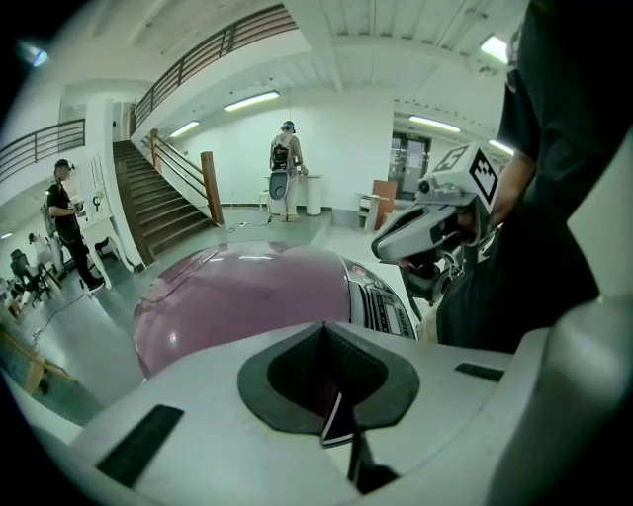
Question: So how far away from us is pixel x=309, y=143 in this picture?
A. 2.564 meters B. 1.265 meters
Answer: A

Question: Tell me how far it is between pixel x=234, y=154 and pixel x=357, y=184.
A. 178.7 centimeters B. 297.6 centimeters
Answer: B

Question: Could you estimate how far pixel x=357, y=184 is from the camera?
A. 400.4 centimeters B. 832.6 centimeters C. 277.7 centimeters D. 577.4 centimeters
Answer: C

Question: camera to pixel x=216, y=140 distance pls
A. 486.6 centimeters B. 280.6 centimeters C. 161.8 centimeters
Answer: B

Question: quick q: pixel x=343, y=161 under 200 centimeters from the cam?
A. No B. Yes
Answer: A

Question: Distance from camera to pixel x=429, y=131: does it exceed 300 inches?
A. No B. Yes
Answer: A

